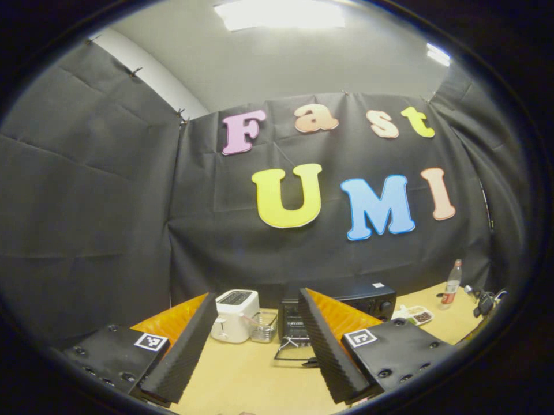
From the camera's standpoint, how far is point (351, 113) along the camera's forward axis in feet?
3.17

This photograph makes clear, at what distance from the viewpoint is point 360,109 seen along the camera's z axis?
96.6 cm

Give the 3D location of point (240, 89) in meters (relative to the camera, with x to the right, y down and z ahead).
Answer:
(-0.414, -1.815, 1.966)

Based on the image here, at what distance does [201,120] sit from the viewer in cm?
119.4

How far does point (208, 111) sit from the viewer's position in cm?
228.4

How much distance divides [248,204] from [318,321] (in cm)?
83.1

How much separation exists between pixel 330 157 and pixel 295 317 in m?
0.83

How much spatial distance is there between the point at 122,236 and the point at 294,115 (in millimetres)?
1216

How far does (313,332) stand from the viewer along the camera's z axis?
0.09 m

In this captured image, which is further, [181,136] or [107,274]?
[181,136]

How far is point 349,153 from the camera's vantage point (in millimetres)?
898

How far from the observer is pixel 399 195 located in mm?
787

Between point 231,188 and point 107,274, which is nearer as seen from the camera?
point 107,274

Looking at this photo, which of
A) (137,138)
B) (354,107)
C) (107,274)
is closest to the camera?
(107,274)

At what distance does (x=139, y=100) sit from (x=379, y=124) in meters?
1.54

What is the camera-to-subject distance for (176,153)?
1.11 metres

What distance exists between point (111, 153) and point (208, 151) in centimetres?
60.6

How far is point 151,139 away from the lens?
87.7cm

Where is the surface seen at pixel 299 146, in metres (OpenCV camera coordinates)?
(0.129, -0.375, 0.956)

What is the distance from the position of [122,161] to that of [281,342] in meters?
1.12

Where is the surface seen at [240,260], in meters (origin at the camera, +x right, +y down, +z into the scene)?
(-0.168, 0.290, 0.835)

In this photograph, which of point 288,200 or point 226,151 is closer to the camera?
point 288,200

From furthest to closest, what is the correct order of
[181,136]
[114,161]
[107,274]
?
[181,136], [114,161], [107,274]
